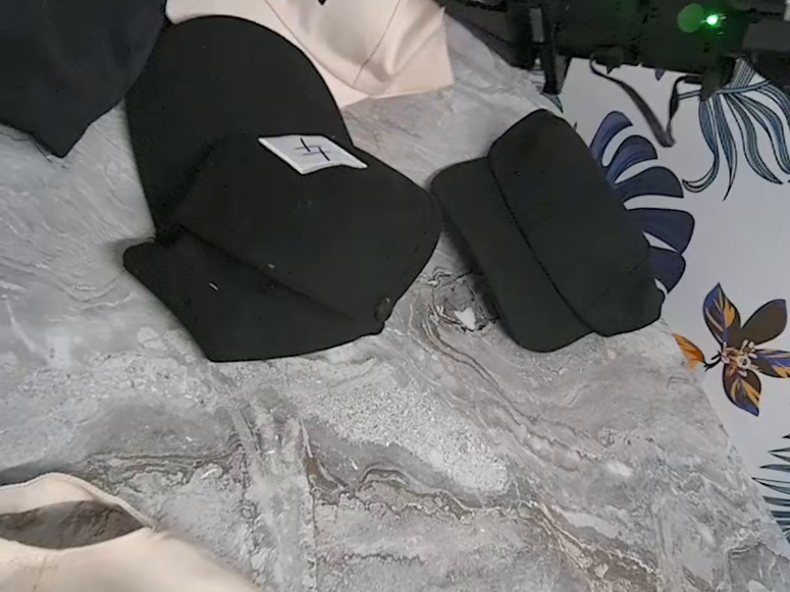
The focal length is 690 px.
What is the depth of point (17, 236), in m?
0.351
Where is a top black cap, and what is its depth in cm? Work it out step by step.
Location: (558, 248)
Edges: (497, 140), (602, 333)
Size in pixels = √((602 − 497)² + (333 − 140)²) = 220 px
Real size ≈ 18.7 cm
Distance from the camera = focal length × real size / size in pixels = 690 × 18.7 / 220 = 58.6 cm
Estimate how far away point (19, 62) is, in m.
0.351
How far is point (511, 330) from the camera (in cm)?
55.0
